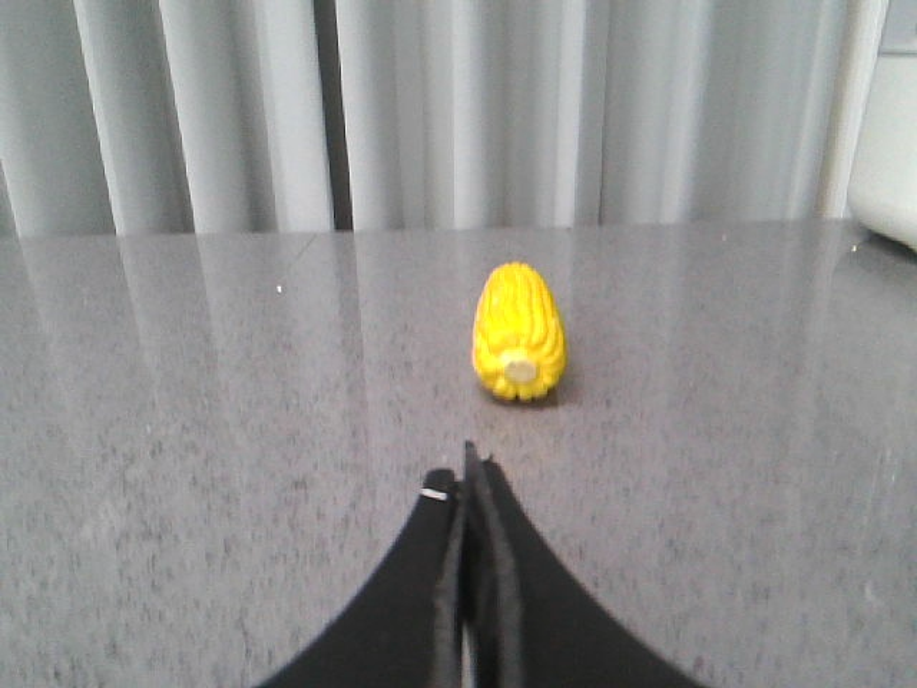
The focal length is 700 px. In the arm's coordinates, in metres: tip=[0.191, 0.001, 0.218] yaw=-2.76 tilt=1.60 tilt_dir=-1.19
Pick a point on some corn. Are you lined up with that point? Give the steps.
Corn: pixel (520, 347)
Where the gripper would land if lowered straight down: below the picture
Offset right in the picture ~ 0.026 m
Offset up in the picture ~ 0.245 m
Picture right, in the arm's axes = (cos(yaw), sin(yaw)) = (cos(-2.76), sin(-2.76)) = (-0.928, -0.372)
Picture up, in the arm's axes = (-sin(yaw), cos(yaw)) = (0.372, -0.928)
Move = offset right * picture right + offset up * picture up = 0.026 * (-0.928, -0.372) + 0.245 * (0.372, -0.928) = (0.067, -0.237) m
New position = tip + move = (0.191, 0.001) + (0.067, -0.237) = (0.258, -0.236) m
Distance to move = sqrt(0.067**2 + (-0.237)**2) = 0.246 m
Lined up (within 0.02 m)? 0.246 >= 0.02, so no
